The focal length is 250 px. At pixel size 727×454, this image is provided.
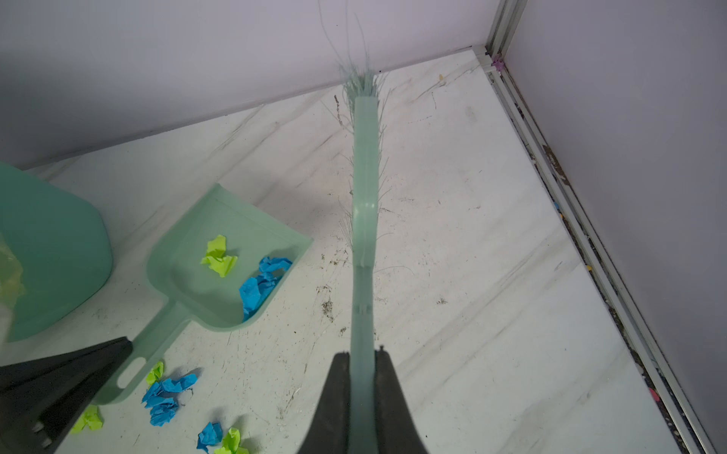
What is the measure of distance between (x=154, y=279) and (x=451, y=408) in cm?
35.3

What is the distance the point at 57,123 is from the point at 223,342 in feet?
1.68

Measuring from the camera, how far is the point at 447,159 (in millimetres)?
415

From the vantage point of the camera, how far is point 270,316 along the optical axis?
0.36 m

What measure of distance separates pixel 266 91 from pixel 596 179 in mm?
584

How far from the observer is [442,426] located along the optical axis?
0.30m

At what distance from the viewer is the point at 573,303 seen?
1.065 ft

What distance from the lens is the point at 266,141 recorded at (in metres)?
0.47

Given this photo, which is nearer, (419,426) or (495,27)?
(419,426)

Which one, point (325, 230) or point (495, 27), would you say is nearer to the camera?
point (325, 230)

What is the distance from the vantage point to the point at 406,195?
1.319ft

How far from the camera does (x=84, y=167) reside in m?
0.50

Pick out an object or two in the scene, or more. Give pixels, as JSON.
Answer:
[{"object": "brush", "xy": [364, 176]}]

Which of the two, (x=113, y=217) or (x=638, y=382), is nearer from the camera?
(x=638, y=382)

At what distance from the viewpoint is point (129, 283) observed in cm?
40.4

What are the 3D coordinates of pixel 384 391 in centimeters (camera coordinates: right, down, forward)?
(0.7, 4.6, 7.2)

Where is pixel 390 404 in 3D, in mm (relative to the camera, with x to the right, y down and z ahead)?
(8, 46, 68)

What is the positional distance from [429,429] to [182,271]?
1.077 feet
